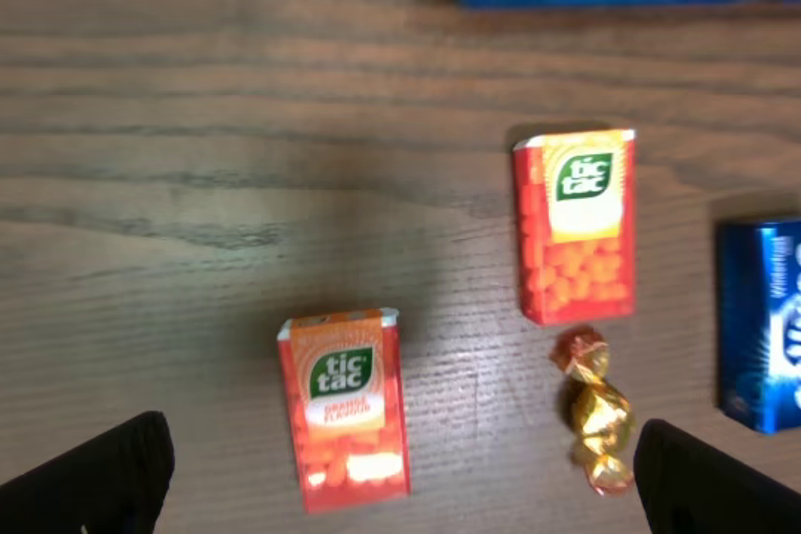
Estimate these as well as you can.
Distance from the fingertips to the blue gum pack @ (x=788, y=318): 159 mm.
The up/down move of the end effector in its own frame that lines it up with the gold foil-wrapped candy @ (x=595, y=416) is 49 mm down.
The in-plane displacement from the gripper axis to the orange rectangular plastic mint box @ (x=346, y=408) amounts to 19 mm left and 37 mm down.
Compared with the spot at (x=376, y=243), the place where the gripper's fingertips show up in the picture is lower.
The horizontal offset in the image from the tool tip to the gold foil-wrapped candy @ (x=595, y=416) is 68 mm right.
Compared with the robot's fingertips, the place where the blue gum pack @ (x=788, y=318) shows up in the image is higher.
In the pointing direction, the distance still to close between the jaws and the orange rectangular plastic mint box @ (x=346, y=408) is 49 mm.
